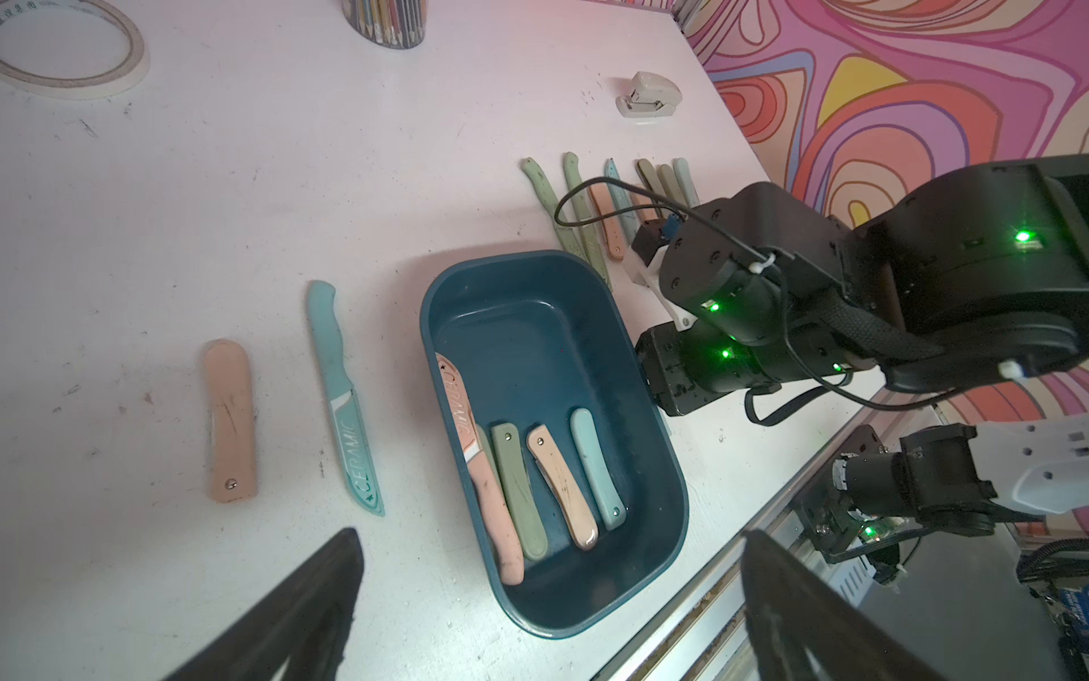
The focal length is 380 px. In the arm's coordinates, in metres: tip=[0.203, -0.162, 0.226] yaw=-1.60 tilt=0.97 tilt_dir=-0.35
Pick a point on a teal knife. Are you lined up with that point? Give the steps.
Teal knife: pixel (342, 395)
Where the gripper would land if lowered straight down: (425, 531)
Error right in the picture ≈ -0.069 m
Error up in the picture ≈ 0.084 m
Picture right, in the arm's axes = (cos(yaw), sin(yaw)) = (cos(-1.60), sin(-1.60)) = (-0.029, -1.000)
Picture up, in the arm's axes = (-sin(yaw), cos(yaw)) = (1.000, -0.029)
Move = error right × picture right + error up × picture up = -0.069 × (-0.029, -1.000) + 0.084 × (1.000, -0.029) = (0.086, 0.067) m
Target = tip + move = (0.203, -0.162) + (0.086, 0.067) = (0.289, -0.095) m
Length of the move = √(0.086² + 0.067²) = 0.109 m
Lined up (within 0.02 m)? 0.109 ≥ 0.02, so no
